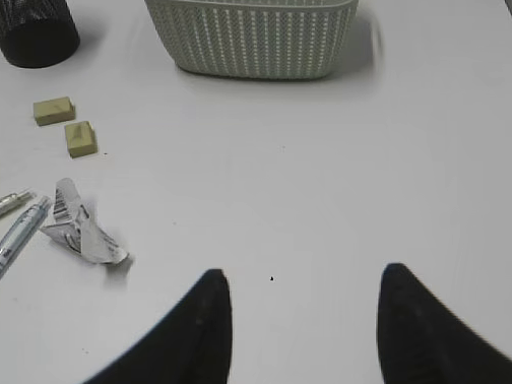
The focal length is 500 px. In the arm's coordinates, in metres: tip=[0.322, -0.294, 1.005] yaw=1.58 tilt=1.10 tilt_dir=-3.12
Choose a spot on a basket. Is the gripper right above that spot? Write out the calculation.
Basket: at (254, 30)
Going straight down, the gripper lands: below the image
Offset right in the image: about -0.045 m
Offset up in the image: about 0.347 m
Image right, in the arm's axes = (cos(yaw), sin(yaw)) = (cos(1.58), sin(1.58)) = (-0.009, 1.000)
Image up, in the arm's axes = (-sin(yaw), cos(yaw)) = (-1.000, -0.009)
Move = offset right * image right + offset up * image up = -0.045 * (-0.009, 1.000) + 0.347 * (-1.000, -0.009) = (-0.347, -0.048) m
New position = tip + move = (0.322, -0.294) + (-0.347, -0.048) = (-0.025, -0.342) m
Distance to move = sqrt((-0.347)^2 + (-0.048)^2) = 0.350 m
Lined up (within 0.02 m)? 0.350 >= 0.02, so no
